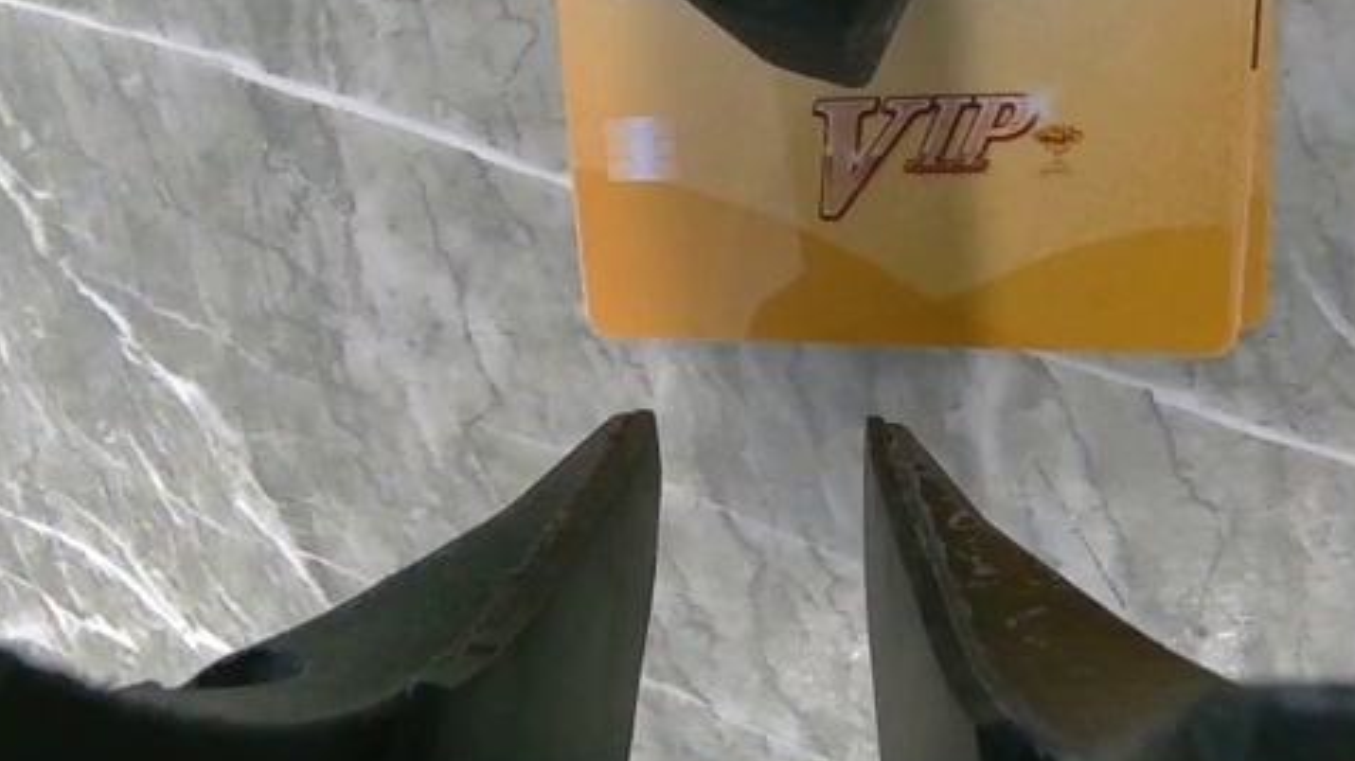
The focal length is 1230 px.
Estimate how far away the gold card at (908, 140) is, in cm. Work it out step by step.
True size: about 8.9 cm
Edge pixels: (571, 164), (1268, 116)
Size in the image = sqrt((1268 - 571)^2 + (164 - 116)^2) = 699 px
Depth = focal length * true size / size in the image = 1230 * 8.9 / 699 = 15.7 cm
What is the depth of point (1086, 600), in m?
0.09
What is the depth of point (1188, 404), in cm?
16.0
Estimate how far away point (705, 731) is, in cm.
19.6
